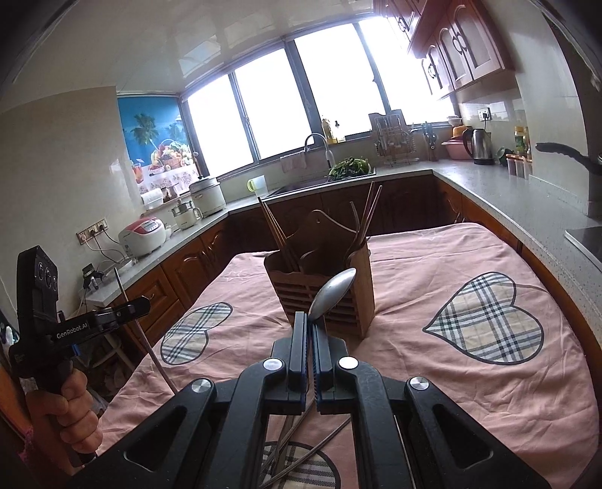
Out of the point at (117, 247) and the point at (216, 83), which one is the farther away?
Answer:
It would be the point at (216, 83).
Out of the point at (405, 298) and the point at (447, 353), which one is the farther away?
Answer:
It would be the point at (405, 298).
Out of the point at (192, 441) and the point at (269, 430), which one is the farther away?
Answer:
It would be the point at (269, 430).
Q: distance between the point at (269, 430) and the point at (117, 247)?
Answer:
Straight line: 161 centimeters.
